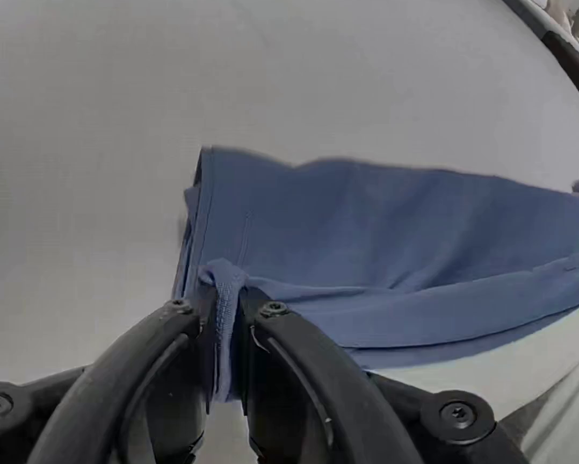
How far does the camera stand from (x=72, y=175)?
148mm

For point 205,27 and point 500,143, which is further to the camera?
point 500,143

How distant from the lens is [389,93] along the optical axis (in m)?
0.256

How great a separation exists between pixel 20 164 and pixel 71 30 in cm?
15.0

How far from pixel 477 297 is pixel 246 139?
19.2cm

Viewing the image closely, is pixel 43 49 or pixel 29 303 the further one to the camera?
pixel 43 49

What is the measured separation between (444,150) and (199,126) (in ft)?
0.690

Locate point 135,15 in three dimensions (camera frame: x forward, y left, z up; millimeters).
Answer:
(209, 141, 200)

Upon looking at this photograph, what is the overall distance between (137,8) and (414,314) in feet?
1.133

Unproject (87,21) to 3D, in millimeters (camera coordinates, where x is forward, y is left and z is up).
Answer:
(191, 185, 190)

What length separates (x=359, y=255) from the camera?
180 millimetres

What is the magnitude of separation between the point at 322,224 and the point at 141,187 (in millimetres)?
108

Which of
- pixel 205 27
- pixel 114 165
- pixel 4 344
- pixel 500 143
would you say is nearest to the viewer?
pixel 4 344

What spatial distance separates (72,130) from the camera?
0.513 ft

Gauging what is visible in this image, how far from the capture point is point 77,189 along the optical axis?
0.147 m

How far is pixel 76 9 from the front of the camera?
0.191 m

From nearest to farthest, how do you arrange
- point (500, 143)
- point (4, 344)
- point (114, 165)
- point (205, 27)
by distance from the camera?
point (4, 344) < point (114, 165) < point (205, 27) < point (500, 143)

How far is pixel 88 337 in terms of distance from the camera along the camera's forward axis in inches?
4.95

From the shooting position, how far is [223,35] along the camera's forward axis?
22.7 centimetres

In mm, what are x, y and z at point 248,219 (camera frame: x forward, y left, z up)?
(169, 23, 7)

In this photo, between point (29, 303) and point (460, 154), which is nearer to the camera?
point (29, 303)

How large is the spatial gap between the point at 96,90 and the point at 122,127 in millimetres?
44

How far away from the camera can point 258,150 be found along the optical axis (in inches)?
7.57
